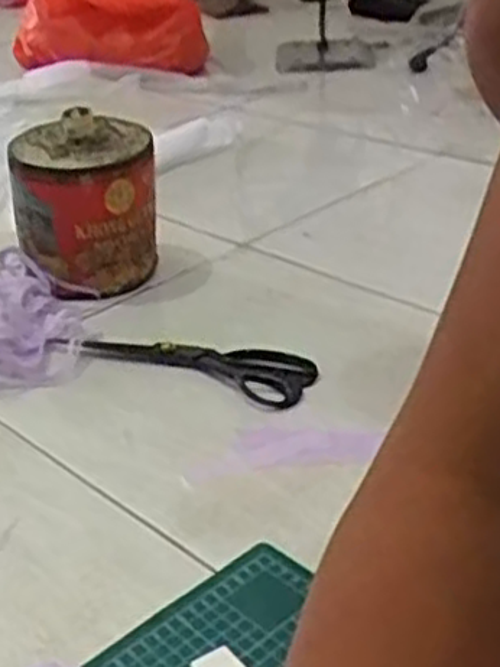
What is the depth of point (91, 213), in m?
0.909
